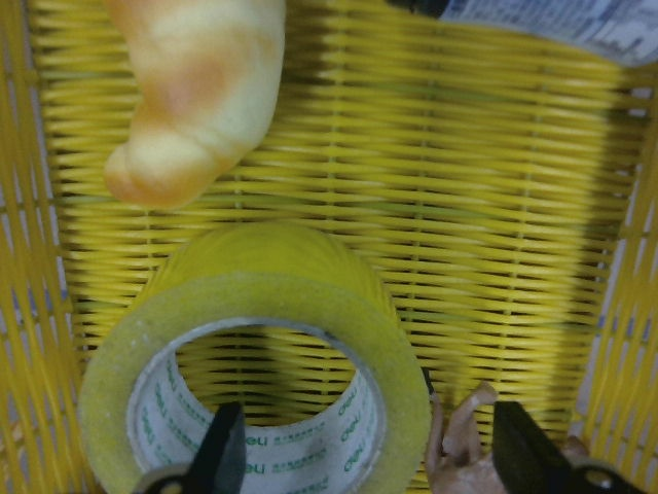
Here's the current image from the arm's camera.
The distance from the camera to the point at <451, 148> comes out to 0.173 m.
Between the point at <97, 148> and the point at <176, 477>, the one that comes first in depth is the point at <176, 477>.
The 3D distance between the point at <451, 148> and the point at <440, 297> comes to 0.059 m.
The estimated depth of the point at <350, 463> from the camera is 0.171 m.
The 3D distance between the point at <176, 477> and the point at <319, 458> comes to 0.087 m.
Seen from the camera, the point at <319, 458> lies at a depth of 0.187 m.
